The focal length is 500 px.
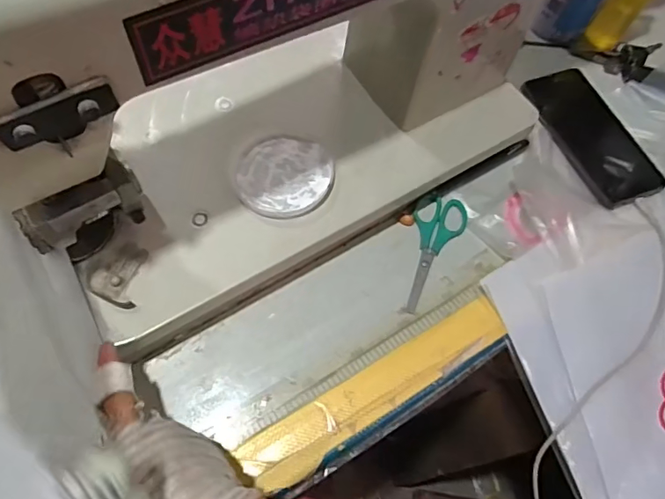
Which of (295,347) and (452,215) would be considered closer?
(295,347)

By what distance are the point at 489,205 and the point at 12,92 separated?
0.419m

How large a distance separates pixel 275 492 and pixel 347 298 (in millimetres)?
170

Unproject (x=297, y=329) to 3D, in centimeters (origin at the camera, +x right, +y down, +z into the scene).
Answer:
(-3.1, 7.1, 44.5)

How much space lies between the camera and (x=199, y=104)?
18.74 inches

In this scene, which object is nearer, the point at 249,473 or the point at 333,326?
the point at 249,473

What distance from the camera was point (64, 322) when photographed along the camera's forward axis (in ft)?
1.236

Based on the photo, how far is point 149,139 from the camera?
0.454 metres

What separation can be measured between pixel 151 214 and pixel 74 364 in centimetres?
13.4

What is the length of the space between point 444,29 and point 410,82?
57mm

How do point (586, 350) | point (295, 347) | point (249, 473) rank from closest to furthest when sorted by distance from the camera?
point (249, 473) → point (295, 347) → point (586, 350)

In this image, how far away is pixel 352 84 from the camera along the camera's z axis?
0.493 metres

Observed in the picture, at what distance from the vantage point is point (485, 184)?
0.520 metres

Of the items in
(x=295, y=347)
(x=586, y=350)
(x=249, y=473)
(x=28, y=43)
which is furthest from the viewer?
(x=586, y=350)

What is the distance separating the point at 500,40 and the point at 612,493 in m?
0.427

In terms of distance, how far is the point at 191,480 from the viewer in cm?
29.9

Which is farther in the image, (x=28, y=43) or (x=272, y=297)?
(x=272, y=297)

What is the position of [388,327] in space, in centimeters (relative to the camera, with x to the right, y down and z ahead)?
(4.9, 7.0, 45.3)

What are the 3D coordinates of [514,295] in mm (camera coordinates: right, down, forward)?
(165, 42, 467)

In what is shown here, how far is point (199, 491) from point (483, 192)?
37.8cm

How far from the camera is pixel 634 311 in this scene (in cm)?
49.6

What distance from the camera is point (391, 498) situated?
3.672 ft

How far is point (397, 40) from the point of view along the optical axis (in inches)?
16.47
